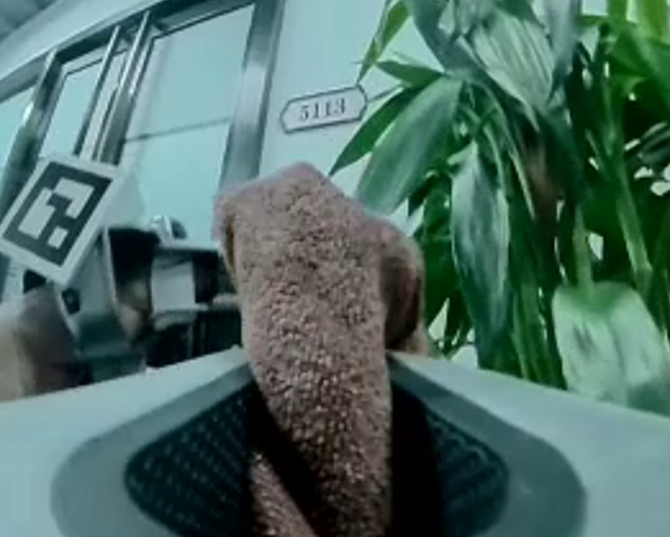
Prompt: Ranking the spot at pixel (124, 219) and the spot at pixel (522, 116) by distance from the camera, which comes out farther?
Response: The spot at pixel (522, 116).

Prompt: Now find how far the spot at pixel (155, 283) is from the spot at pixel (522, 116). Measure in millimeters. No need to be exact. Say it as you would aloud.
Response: Two hundred fifty-three millimetres.

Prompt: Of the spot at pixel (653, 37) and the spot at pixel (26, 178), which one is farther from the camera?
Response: The spot at pixel (26, 178).

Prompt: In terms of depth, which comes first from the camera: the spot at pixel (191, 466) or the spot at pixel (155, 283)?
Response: The spot at pixel (191, 466).

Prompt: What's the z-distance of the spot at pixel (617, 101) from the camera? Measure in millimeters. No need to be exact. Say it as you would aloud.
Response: Two hundred fifty-nine millimetres.

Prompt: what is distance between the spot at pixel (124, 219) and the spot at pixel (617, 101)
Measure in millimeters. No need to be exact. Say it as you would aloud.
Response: Three hundred sixty-eight millimetres.

